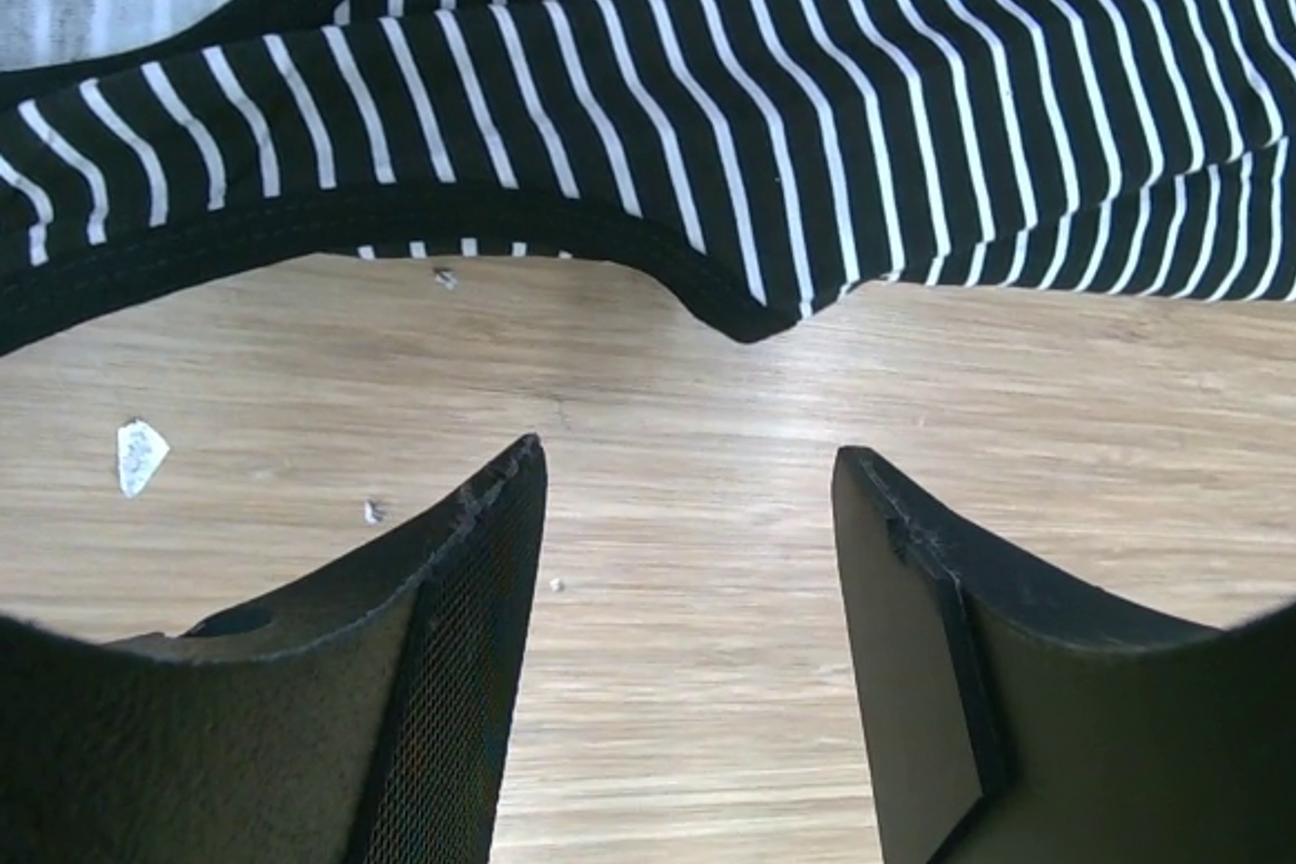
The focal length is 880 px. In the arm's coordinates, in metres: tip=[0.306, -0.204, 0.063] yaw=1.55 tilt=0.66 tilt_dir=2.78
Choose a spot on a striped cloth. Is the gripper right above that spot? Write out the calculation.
Striped cloth: pixel (1105, 54)
Spot straight below the gripper: (641, 379)
Offset right in the picture ≈ 0.095 m
Offset up in the picture ≈ 0.070 m
Picture right, in the arm's axes = (cos(yaw), sin(yaw)) = (cos(1.55), sin(1.55)) = (0.021, 1.000)
Picture up, in the arm's axes = (-sin(yaw), cos(yaw)) = (-1.000, 0.021)
Move = offset right · picture right + offset up · picture up = 0.095 · (0.021, 1.000) + 0.070 · (-1.000, 0.021) = (-0.068, 0.096) m
New position = tip + move = (0.306, -0.204) + (-0.068, 0.096) = (0.238, -0.108) m
Length of the move = √((-0.068)² + 0.096²) = 0.118 m
Lined up (within 0.02 m)? 0.118 ≥ 0.02, so no
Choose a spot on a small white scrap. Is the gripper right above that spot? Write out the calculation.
Small white scrap: pixel (145, 448)
Spot straight below the gripper: (641, 379)
Offset right in the picture ≈ -0.102 m
Offset up in the picture ≈ -0.008 m
Picture right, in the arm's axes = (cos(yaw), sin(yaw)) = (cos(1.55), sin(1.55)) = (0.021, 1.000)
Picture up, in the arm's axes = (-sin(yaw), cos(yaw)) = (-1.000, 0.021)
Move = offset right · picture right + offset up · picture up = -0.102 · (0.021, 1.000) + (-0.008) · (-1.000, 0.021) = (0.006, -0.102) m
New position = tip + move = (0.306, -0.204) + (0.006, -0.102) = (0.312, -0.306) m
Length of the move = √(0.006² + (-0.102)²) = 0.102 m
Lined up (within 0.02 m)? 0.102 ≥ 0.02, so no
